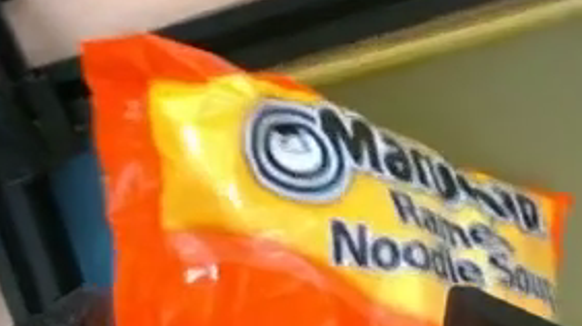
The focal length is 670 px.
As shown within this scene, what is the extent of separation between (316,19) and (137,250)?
9.6cm

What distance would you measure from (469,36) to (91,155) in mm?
119

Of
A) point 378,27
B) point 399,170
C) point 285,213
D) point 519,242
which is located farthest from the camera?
point 378,27

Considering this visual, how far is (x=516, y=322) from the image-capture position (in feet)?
0.30

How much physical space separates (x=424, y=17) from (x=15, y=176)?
12.5 centimetres

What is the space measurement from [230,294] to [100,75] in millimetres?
46

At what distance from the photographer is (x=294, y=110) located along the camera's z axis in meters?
0.12

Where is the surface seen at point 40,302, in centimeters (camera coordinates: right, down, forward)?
(-8.0, 4.4, 20.4)

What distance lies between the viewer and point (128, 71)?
0.12m

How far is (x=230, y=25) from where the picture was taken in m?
0.19

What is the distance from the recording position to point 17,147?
7.36 inches

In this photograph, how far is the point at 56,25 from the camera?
207 mm

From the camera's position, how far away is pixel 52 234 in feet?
0.67

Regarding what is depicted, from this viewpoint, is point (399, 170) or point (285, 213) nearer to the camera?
point (285, 213)

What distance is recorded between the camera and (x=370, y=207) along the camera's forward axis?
0.414ft

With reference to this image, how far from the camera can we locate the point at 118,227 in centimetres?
12.0

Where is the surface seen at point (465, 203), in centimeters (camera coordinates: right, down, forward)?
(3.8, 0.9, 15.2)

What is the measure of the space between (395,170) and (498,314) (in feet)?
0.15

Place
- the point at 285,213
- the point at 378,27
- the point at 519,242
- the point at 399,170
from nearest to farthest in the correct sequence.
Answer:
the point at 285,213, the point at 399,170, the point at 519,242, the point at 378,27

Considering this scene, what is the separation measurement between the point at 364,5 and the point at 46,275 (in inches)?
4.92

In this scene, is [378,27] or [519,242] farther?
[378,27]

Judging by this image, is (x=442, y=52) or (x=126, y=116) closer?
(x=126, y=116)

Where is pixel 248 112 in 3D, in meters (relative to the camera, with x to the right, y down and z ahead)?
(-0.008, -0.009, 0.119)
